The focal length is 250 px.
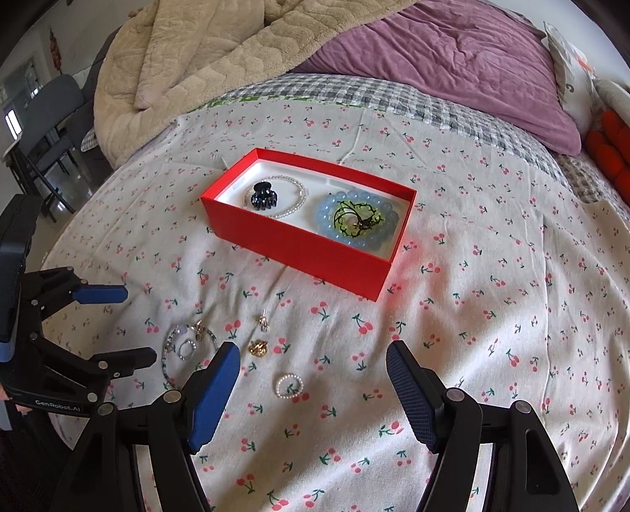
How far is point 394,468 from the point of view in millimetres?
121

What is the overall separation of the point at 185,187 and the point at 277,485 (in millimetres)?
348

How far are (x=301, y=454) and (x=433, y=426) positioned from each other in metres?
0.110

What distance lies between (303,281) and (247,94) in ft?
1.457

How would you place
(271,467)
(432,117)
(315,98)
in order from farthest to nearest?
(315,98)
(432,117)
(271,467)

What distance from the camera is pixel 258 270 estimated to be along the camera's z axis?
0.752ft

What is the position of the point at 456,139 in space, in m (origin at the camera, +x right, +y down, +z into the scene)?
(0.215, -0.184, 0.316)

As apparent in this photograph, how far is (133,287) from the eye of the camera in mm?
219

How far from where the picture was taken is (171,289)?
21.6 cm

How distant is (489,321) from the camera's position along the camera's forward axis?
0.550 ft

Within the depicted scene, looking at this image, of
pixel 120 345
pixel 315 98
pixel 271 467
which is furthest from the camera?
pixel 315 98

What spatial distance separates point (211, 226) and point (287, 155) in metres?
0.110

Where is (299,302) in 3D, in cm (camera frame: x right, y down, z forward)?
(-1.3, 3.8, 20.7)

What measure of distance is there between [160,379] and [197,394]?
0.472 ft

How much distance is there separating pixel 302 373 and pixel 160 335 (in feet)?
0.442

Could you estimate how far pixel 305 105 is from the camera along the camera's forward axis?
371 mm

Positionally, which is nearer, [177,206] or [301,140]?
[177,206]

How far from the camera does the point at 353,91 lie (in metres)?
0.388

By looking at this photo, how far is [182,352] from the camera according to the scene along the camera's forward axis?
18.4 cm

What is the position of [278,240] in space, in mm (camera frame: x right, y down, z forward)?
(-30, -13, 209)

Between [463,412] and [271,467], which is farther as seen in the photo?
[271,467]

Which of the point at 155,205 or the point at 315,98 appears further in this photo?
the point at 315,98

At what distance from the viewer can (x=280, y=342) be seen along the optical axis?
0.191 m
